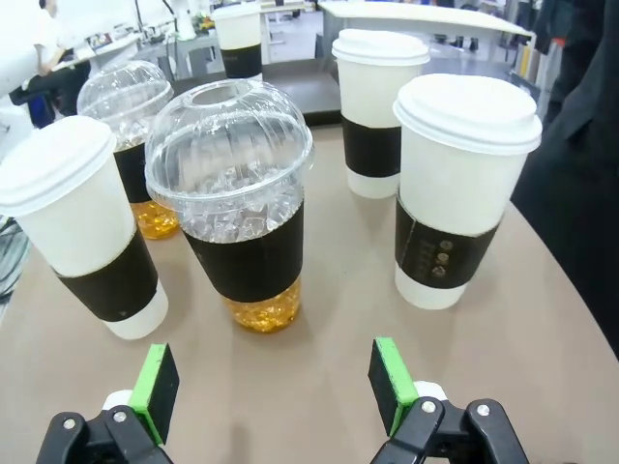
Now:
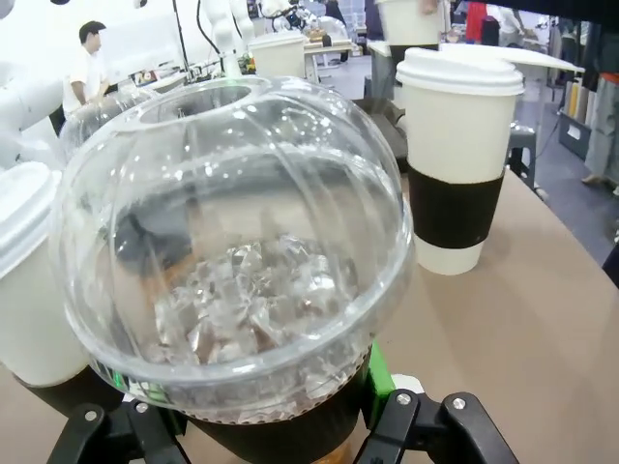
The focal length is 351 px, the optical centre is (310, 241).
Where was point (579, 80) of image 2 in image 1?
[530, 43]
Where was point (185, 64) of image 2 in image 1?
[139, 25]
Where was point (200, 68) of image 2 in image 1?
[154, 28]
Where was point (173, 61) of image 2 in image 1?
[127, 22]
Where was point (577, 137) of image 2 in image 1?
hidden
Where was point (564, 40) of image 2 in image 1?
[520, 4]
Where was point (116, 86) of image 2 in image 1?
[72, 50]
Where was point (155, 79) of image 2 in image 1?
[110, 41]
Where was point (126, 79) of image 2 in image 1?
[81, 43]
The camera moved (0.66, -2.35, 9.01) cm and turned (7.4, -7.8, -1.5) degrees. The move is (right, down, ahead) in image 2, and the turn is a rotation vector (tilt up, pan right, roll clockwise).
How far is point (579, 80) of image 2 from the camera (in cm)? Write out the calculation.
Same point in image 1: (530, 43)
Lens distortion: too large to triangulate
Depth ≈ 212.3 cm
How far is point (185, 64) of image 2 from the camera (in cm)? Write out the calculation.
Same point in image 1: (139, 25)
Lens distortion: too large to triangulate
Depth ≈ 211.3 cm
